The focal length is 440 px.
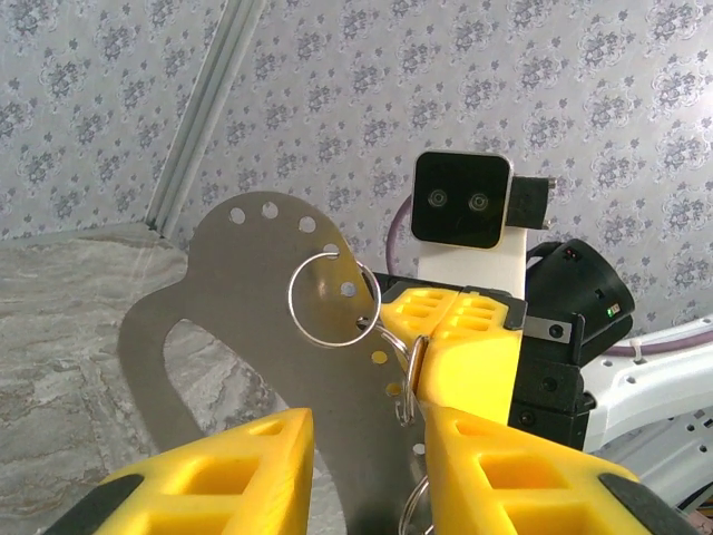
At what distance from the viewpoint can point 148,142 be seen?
0.758 m

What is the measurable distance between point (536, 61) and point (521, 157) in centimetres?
13.9

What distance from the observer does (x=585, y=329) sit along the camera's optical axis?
25.1cm

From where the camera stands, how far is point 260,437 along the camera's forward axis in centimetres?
7.6

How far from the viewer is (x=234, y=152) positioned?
0.819 m

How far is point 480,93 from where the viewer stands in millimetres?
674

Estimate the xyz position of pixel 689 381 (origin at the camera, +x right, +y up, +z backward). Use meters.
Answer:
(0.233, -0.081, -0.308)

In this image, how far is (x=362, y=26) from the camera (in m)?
0.705

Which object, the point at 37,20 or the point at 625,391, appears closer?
the point at 625,391

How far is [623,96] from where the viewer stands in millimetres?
619

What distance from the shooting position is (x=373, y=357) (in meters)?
0.124

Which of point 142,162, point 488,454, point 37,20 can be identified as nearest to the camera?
point 488,454

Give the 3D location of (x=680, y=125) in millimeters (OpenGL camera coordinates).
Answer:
(446, 200, -606)

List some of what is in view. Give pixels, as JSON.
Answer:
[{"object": "keyring", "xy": [410, 373]}]

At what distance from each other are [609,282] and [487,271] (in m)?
0.092

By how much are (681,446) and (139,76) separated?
2.691ft

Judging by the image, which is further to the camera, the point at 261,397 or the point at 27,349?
the point at 261,397

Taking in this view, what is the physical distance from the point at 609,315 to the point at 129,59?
2.302ft
